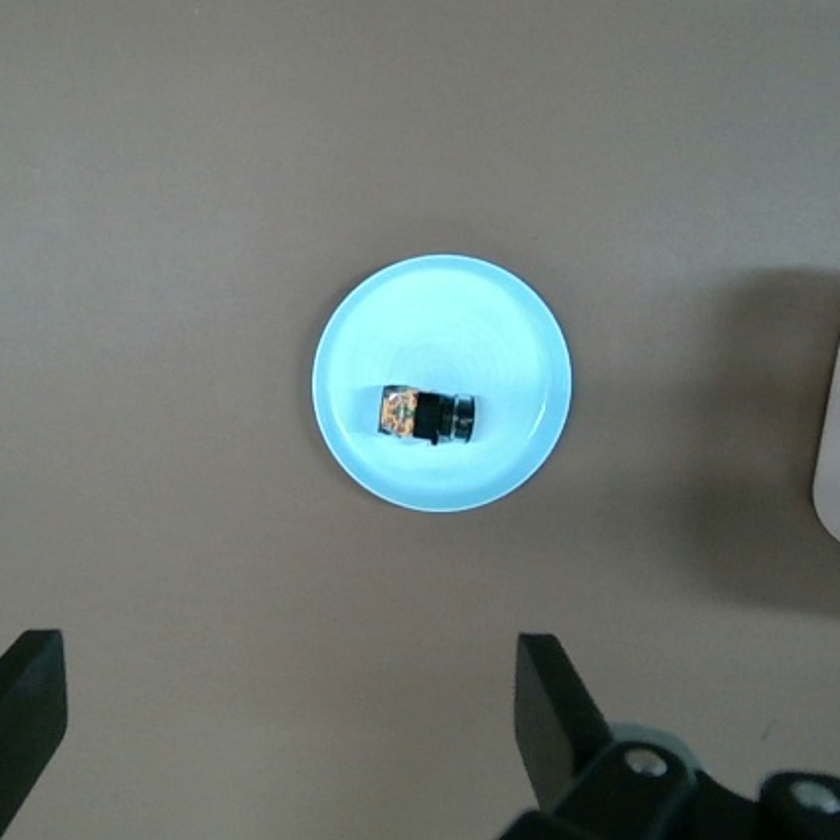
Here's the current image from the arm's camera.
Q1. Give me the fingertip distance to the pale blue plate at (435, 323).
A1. Around 42.1 cm, I'd say.

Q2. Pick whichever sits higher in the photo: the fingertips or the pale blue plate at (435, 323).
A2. The pale blue plate at (435, 323) is higher in the photo.

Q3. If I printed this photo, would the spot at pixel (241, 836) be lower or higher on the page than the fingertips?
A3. In the photo, the spot at pixel (241, 836) appears lower than the fingertips.

